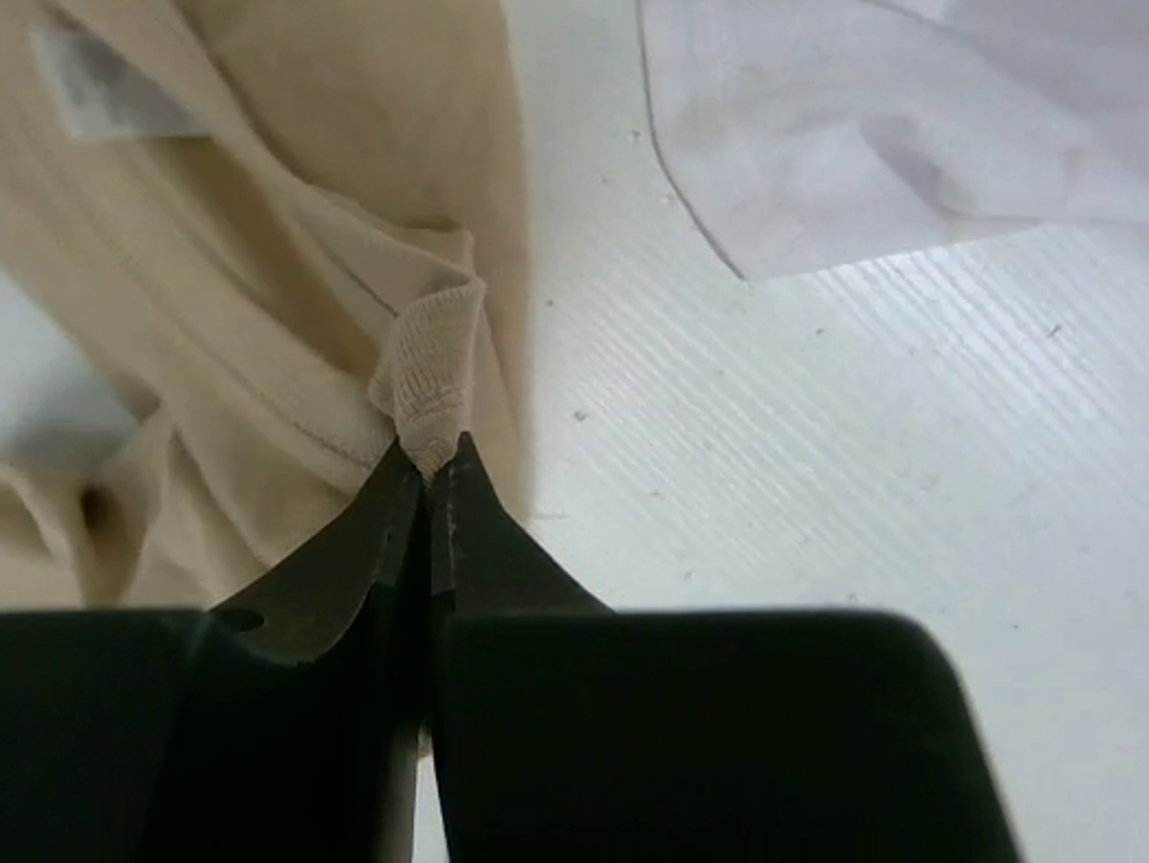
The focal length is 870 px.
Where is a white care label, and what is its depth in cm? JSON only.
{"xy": [108, 102], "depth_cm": 24.1}
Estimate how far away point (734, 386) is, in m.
0.252
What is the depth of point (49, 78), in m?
0.241
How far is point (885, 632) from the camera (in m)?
0.034
